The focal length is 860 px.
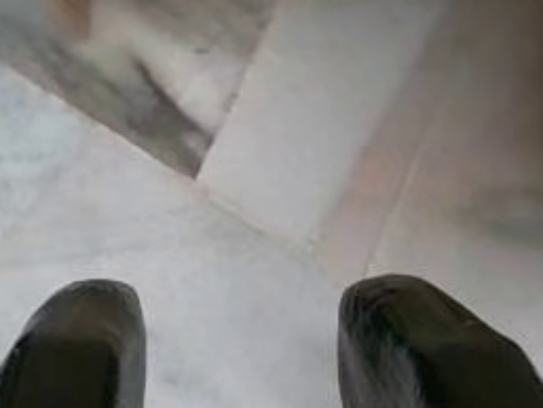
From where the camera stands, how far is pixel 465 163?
2.222 feet

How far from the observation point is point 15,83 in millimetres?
724

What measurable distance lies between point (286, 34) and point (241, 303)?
21.9cm

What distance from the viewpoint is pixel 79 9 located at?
27.85 inches

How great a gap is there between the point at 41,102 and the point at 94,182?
86 millimetres

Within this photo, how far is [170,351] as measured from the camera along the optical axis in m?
0.665

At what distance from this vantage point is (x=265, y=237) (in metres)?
0.676

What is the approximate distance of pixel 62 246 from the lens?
69.3 cm

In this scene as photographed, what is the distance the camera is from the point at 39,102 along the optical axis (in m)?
0.717

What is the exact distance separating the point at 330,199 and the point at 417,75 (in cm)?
11.9

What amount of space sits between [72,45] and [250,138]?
17.5 centimetres

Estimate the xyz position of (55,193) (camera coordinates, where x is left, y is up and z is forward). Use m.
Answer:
(0.179, 0.009, 0.702)

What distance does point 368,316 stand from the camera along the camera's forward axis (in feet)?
0.299

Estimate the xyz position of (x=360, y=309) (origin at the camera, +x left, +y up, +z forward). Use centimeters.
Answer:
(-1.0, -1.2, 9.5)

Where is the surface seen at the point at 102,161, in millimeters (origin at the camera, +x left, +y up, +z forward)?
(140, 35, 701)

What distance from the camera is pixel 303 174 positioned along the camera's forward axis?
0.684 metres
